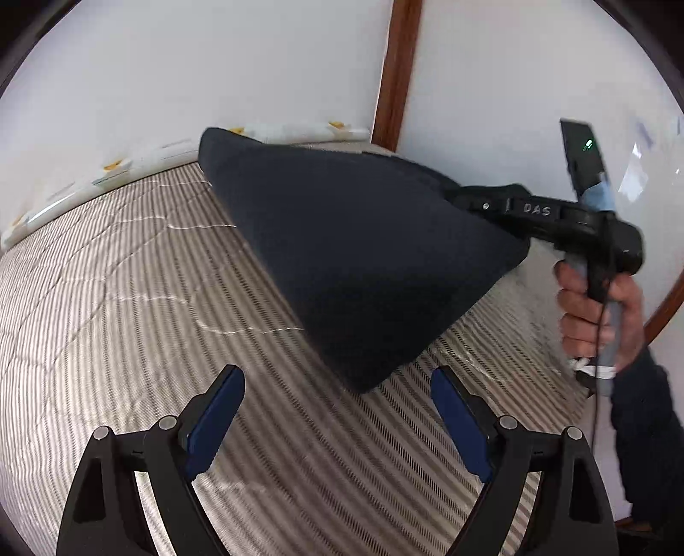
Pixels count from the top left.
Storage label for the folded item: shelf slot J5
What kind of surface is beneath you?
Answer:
It is a bed-like surface covered in quilted, striped fabric.
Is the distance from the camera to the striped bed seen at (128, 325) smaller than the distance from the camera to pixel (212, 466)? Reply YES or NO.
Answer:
NO
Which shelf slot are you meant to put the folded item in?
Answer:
Slot J5
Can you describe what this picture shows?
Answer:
A folded dark cloth lies on a striped, quilted surface while a person's hand holds a black gripper device at the cloth's right end.
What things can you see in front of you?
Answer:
Dark cloth, striped bedding, a hand-held gripper and a person's hand
